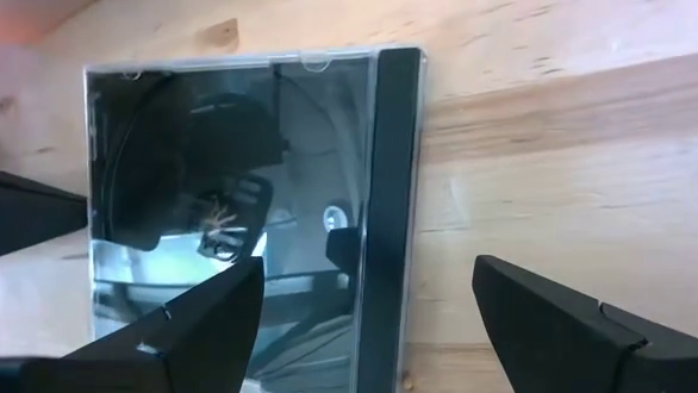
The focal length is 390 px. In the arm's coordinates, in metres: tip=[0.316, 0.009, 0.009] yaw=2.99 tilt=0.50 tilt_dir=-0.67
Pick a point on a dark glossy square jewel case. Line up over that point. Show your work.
Dark glossy square jewel case: at (237, 201)
Spot straight below the gripper: (396, 261)
Offset right in the image ≈ -0.061 m
Offset up in the image ≈ 0.017 m
Image right, in the arm's axes = (cos(yaw), sin(yaw)) = (cos(2.99), sin(2.99)) = (-0.989, 0.151)
Image up, in the arm's axes = (-sin(yaw), cos(yaw)) = (-0.151, -0.989)
Move = offset right × image right + offset up × image up = -0.061 × (-0.989, 0.151) + 0.017 × (-0.151, -0.989) = (0.058, -0.026) m
Target = tip + move = (0.316, 0.009) + (0.058, -0.026) = (0.374, -0.017) m
Distance to move = √(0.058² + (-0.026)²) = 0.064 m
Lined up already (within 0.02 m)? 0.064 ≥ 0.02, so no
